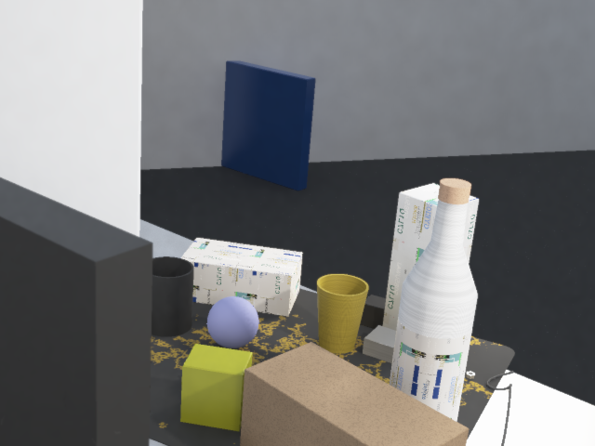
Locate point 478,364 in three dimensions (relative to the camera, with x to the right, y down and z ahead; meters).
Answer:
(0.234, 0.184, 1.139)

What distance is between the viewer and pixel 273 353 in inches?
44.17

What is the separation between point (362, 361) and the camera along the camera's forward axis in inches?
44.12

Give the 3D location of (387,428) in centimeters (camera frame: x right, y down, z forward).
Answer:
(8.3, 19.2, 81.6)

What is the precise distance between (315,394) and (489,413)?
0.275 m

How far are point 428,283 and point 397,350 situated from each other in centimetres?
8.8

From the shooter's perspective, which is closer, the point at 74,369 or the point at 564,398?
the point at 74,369

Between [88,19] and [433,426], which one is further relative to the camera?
[433,426]

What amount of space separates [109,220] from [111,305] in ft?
2.054

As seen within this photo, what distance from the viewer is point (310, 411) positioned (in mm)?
836

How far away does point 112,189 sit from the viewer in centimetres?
83.3

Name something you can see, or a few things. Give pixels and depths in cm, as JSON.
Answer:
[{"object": "block", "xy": [380, 344], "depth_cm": 112.2}, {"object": "ball", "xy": [232, 322], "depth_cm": 108.8}]

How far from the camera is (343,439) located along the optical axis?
0.810 metres

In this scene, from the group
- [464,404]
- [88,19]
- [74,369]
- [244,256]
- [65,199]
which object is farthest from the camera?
[244,256]

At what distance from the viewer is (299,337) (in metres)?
1.168

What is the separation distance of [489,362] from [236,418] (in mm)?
375

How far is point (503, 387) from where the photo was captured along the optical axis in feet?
3.551

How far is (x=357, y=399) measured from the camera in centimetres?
86.0
